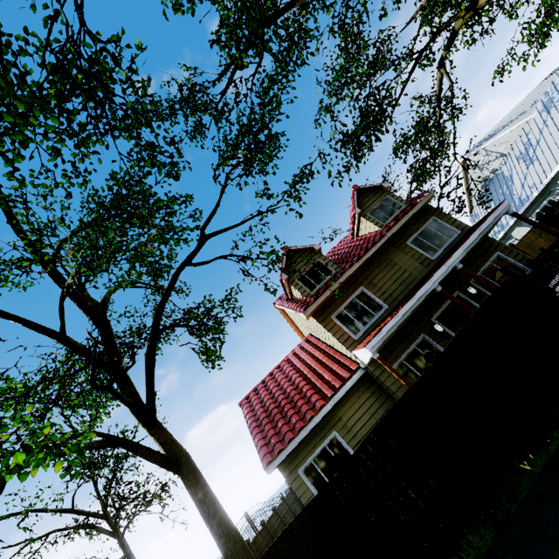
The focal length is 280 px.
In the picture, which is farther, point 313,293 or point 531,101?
point 531,101

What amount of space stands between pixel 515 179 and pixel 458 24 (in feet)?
55.3

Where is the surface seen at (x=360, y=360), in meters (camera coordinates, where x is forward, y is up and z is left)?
(10.88, -3.14, -3.14)

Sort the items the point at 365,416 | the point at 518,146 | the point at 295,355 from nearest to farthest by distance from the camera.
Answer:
the point at 365,416, the point at 295,355, the point at 518,146

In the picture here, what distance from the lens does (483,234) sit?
10.2m

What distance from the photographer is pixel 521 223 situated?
69.5ft

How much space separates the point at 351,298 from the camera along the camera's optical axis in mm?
12102

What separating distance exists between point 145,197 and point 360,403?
34.8ft

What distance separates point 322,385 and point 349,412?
4.62 feet

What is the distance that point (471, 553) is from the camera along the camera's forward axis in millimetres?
4344

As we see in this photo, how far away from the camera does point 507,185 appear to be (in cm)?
2152

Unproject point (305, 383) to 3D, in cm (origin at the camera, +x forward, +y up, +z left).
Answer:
(1238, -462, -114)

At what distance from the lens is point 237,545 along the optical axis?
24.1 feet

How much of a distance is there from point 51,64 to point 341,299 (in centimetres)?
1136

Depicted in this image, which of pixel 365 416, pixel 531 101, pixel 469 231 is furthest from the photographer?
pixel 531 101

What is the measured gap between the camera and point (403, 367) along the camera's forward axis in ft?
34.6

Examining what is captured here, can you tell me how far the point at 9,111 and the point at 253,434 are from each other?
12.4 meters

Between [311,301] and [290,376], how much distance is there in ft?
13.6

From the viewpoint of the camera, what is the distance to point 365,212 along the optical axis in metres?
14.0

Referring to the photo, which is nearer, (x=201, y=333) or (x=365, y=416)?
(x=365, y=416)

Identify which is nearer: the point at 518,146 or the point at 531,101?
the point at 518,146

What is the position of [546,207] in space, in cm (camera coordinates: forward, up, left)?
(1922, 495, -1835)

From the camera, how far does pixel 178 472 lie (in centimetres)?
851
